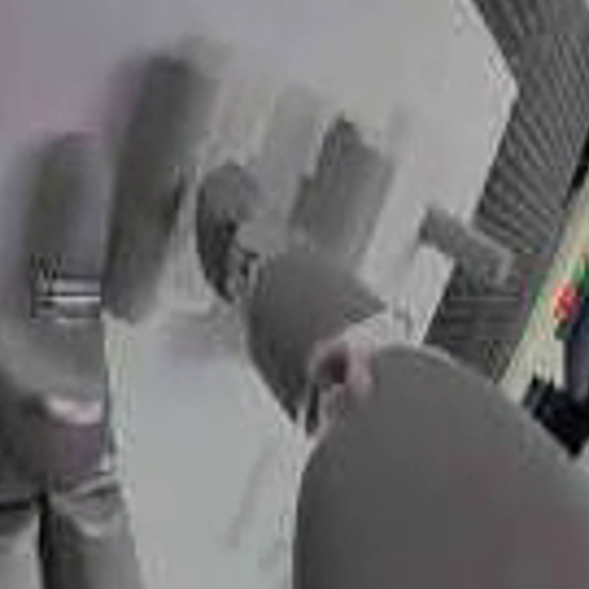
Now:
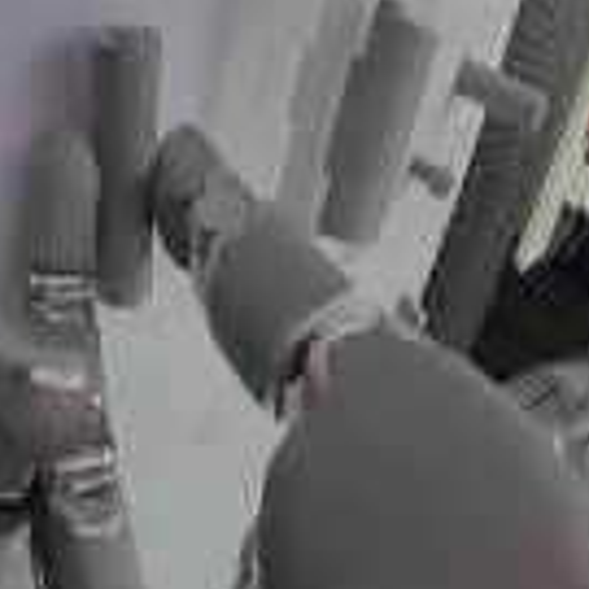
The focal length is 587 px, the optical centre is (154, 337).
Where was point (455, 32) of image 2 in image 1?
[423, 177]
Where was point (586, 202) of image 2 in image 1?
[555, 376]
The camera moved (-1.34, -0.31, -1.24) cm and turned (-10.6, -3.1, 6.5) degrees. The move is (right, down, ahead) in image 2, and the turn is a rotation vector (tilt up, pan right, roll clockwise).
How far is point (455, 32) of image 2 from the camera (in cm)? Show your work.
Same point in image 1: (423, 177)
Lens distortion: too large to triangulate
Depth by eye ≈ 23.0 cm
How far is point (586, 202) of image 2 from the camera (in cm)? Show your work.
Same point in image 1: (555, 376)
Lens distortion: too large to triangulate
Depth by eye ≈ 127.0 cm
